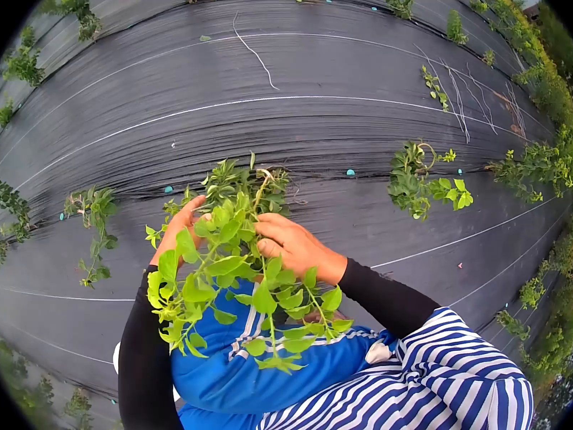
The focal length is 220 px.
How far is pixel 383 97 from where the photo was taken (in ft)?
2.344

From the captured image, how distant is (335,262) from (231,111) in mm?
563

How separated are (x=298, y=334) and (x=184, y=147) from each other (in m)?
0.619

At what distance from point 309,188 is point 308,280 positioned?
437mm

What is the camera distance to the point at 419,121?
0.708 metres

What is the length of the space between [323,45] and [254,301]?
2.995 feet

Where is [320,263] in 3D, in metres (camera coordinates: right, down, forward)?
(0.048, 0.069, 0.306)

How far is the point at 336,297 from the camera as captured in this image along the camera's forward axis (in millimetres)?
254

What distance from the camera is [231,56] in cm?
61.7

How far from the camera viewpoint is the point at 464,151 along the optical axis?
0.726 m

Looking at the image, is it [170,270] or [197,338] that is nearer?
[170,270]

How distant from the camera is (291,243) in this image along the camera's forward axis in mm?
315

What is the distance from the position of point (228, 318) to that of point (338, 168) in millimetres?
591

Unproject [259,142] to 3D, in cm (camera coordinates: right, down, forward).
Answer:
(-8.4, -22.0, 64.0)

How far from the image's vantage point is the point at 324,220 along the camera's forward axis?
0.696m

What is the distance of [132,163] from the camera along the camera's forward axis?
60.3 cm

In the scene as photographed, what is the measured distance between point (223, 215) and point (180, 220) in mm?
121

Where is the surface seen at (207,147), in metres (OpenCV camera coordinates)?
(-0.241, -0.206, 0.620)

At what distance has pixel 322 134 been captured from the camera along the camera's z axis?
0.672 metres
